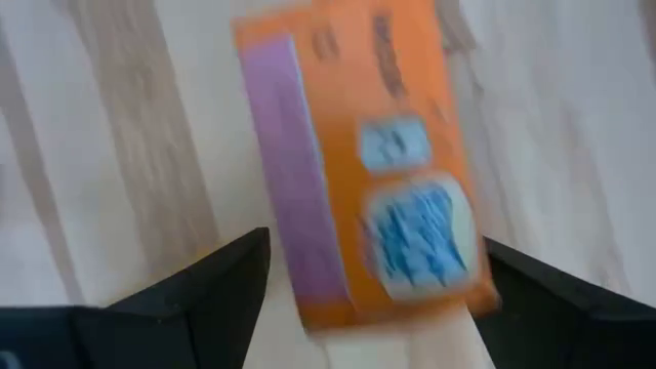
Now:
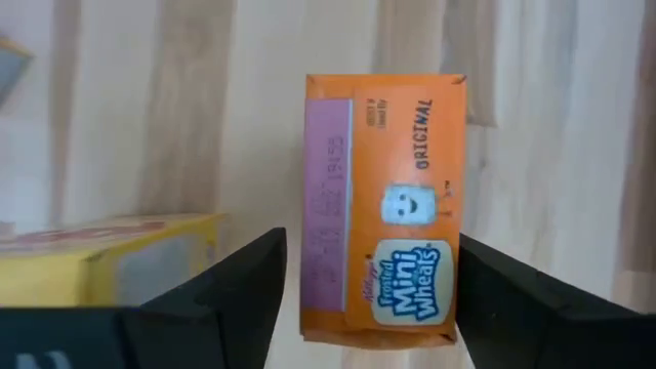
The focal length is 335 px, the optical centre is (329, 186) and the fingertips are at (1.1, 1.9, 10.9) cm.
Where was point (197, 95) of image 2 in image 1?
[162, 137]
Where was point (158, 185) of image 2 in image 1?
[159, 240]
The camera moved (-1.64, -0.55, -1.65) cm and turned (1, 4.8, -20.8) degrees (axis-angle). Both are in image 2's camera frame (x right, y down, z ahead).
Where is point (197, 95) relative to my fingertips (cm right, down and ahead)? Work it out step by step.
In image 1: (162, 137)
Lens distortion: small
Without the rotation = (162, 137) rotated by (-1, -4.8, 20.8) degrees = (156, 77)
Disparity in x = 156 − 197 = -41 px
Pixels from centre = 156 − 329 = -173 px
Depth = (focal length × move right − pixels from centre × move ahead) / disparity = (335 × (-1.64) − (-173) × (-1.65)) / (-41) = (-549.4 − 285.45) / (-41) = -834.85 / (-41) = 20.4 cm
Right of the camera = (x − centre x) × depth / focal length = (197 − 329) × 20.4 / 335 = -8.0 cm
Down from the camera = (y − centre y) × depth / focal length = (95 − 186) × 20.4 / 335 = -5.5 cm
From the fingertips = (right, down, depth) − fingertips = (-8.0, -5.5, 20.4) − (1.1, 1.9, 10.9) = (-9.1, -7.4, 9.5) cm
Between the fingers? no
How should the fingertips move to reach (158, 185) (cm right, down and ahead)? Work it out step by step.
In image 1: (159, 240)
Lens distortion: small
Without the rotation = (159, 240) rotated by (-1, -4.8, 20.8) degrees = (113, 176)
Disparity in x = 113 − 158 = -45 px
Pixels from centre = 113 − 329 = -216 px
Depth = (focal length × move right − pixels from centre × move ahead) / disparity = (335 × (-1.64) − (-216) × (-1.65)) / (-45) = (-549.4 − 356.4) / (-45) = -905.8 / (-45) = 20.1 cm
Right of the camera = (x − centre x) × depth / focal length = (158 − 329) × 20.1 / 335 = -10.3 cm
Down from the camera = (y − centre y) × depth / focal length = (185 − 186) × 20.1 / 335 = -0.1 cm
From the fingertips = (right, down, depth) − fingertips = (-10.3, -0.1, 20.1) − (1.1, 1.9, 10.9) = (-11.4, -2.0, 9.2) cm
Between the fingers? no
